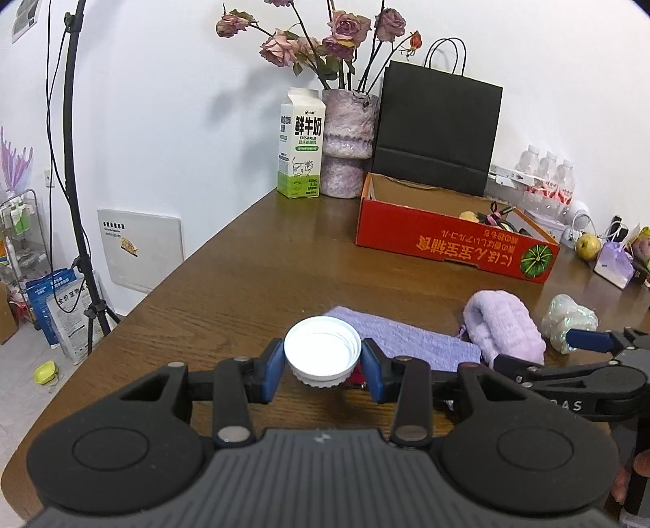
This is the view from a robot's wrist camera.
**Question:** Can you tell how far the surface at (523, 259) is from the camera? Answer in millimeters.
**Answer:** 386 mm

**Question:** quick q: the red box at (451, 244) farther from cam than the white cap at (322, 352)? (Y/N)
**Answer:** Y

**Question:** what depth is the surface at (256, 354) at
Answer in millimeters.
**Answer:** 229 mm

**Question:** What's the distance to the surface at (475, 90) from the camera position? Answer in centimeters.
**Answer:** 48.8 cm

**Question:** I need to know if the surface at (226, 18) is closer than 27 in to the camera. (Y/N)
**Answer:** Y

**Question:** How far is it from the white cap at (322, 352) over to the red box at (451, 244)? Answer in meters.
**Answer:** 0.327 m

